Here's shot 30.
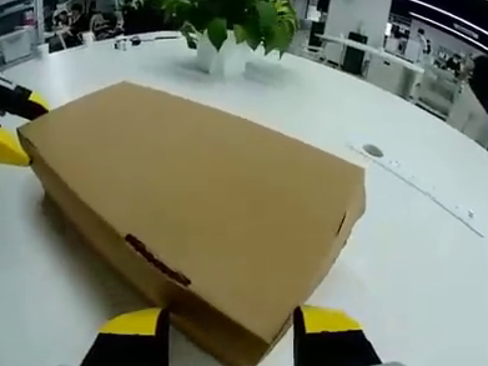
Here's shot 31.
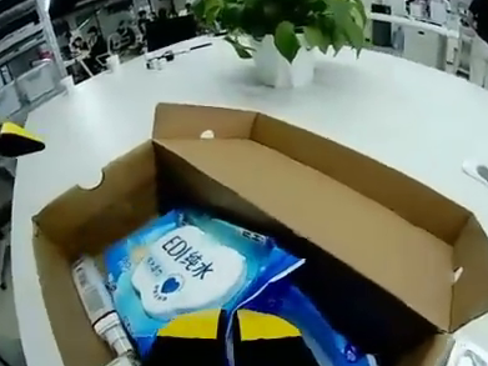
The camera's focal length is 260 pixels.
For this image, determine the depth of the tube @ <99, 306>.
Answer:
I'd estimate 17.8 cm.
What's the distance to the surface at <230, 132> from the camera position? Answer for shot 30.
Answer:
I'd say 19.9 cm.
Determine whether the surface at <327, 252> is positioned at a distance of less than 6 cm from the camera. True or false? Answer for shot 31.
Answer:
false
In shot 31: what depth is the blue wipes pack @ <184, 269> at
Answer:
16.0 cm from the camera.
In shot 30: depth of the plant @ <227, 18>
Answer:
52.4 cm or so.
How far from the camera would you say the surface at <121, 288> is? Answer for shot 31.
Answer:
Depth: 16.4 cm.
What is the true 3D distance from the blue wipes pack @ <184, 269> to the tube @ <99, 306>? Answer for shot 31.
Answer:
Roughly 9.6 cm in a straight line.
